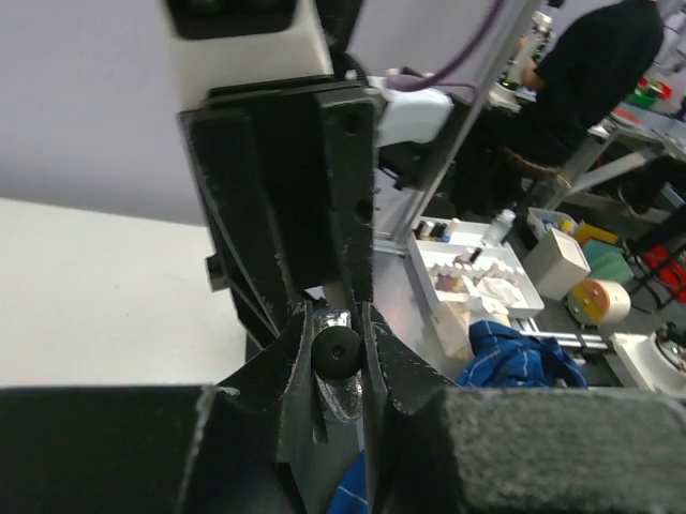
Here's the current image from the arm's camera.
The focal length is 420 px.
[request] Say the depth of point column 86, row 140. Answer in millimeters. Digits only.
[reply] 726
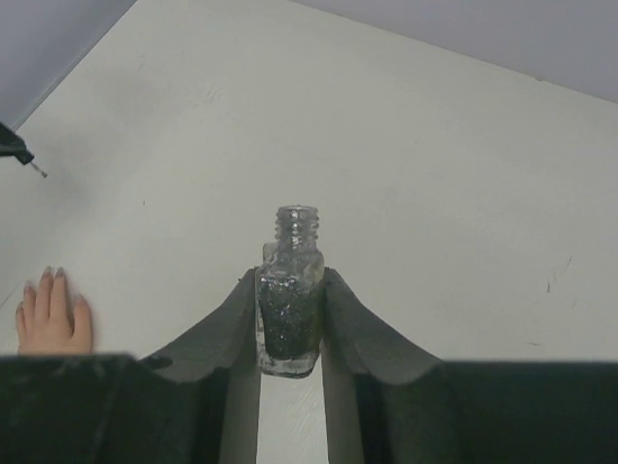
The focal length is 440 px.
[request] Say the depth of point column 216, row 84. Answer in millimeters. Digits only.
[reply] 687
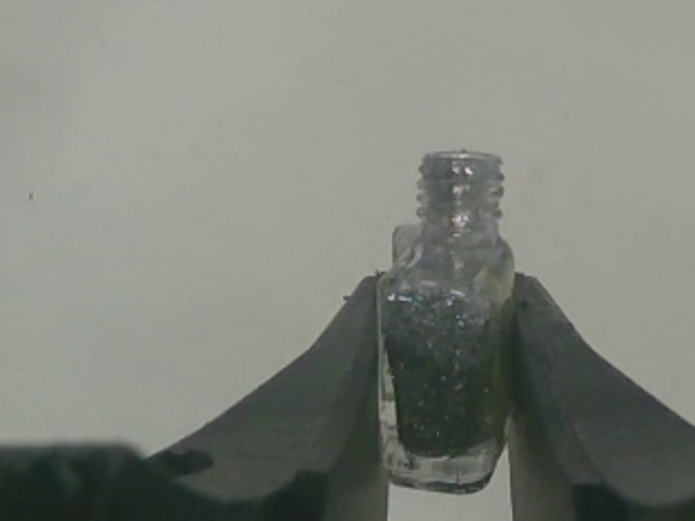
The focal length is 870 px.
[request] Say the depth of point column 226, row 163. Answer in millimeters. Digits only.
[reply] 603
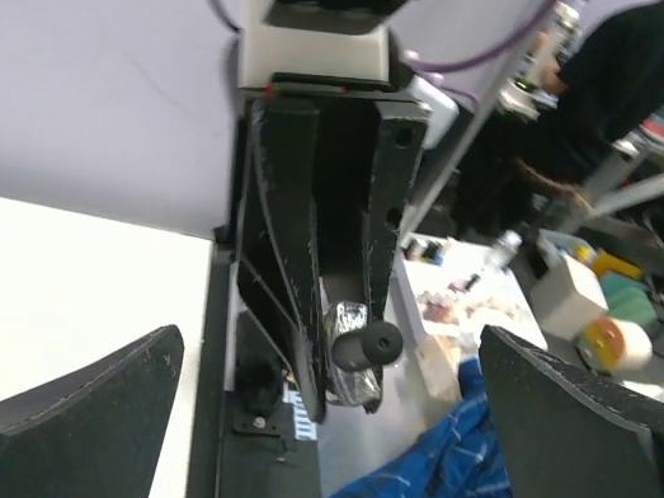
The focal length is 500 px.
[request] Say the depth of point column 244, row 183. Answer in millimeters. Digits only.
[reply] 217
